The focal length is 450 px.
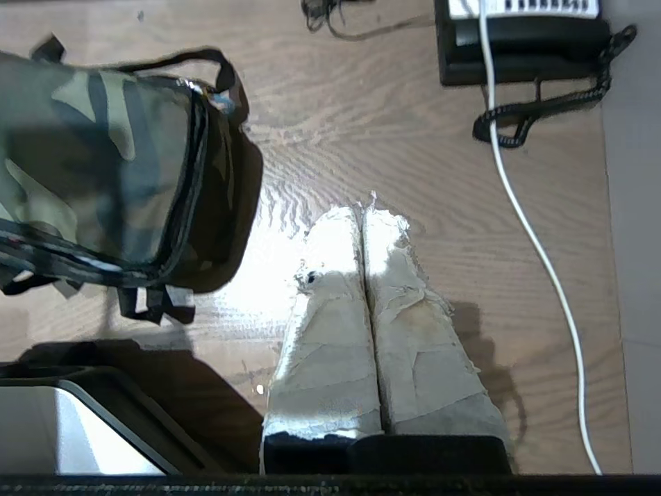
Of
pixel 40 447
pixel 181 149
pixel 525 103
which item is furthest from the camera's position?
pixel 525 103

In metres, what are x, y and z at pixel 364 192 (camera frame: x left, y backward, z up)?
(-0.048, -0.624, 0.076)

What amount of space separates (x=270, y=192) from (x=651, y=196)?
0.47m

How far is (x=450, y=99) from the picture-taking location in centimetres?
63.0

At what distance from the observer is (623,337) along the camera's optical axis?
1.972 feet

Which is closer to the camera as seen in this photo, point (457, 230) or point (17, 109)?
point (17, 109)

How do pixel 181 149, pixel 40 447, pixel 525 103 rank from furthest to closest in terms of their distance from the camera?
pixel 525 103 → pixel 181 149 → pixel 40 447

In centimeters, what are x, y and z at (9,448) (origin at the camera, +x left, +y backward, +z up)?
(26.0, -35.6, -16.2)

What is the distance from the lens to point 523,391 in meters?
0.60

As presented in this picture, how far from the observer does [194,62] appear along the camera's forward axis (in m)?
0.64

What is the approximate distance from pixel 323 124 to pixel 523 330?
0.39 meters

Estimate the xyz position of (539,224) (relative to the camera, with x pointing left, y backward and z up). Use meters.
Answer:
(-0.283, -0.614, 0.032)

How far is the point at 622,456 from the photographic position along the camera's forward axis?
598 millimetres

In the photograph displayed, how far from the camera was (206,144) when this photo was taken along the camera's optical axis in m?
0.46

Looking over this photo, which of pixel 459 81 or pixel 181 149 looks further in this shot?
pixel 459 81

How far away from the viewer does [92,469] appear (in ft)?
1.17

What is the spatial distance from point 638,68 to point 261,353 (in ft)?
1.94

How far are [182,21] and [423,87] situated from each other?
14.15 inches

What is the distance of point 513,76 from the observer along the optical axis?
0.60 m

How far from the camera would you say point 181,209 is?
45.7cm

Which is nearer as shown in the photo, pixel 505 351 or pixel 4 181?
pixel 4 181

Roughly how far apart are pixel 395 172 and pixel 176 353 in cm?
39.2

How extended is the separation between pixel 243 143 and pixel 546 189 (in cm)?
42.3
